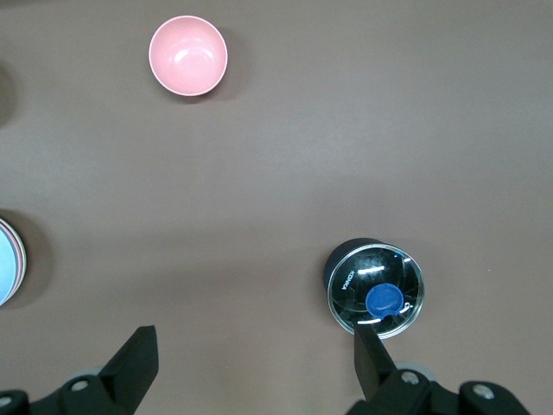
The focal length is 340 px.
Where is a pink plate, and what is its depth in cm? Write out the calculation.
Pixel: (188, 55)
Edges: (149, 55), (226, 55)
Size in the image = 226 - 149 = 77 px
True size ~ 13.8 cm
Depth = focal length * true size / size in the image = 340 * 13.8 / 77 = 60.9 cm
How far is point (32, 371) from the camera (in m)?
0.676
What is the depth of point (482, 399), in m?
0.092
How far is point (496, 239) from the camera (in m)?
0.668
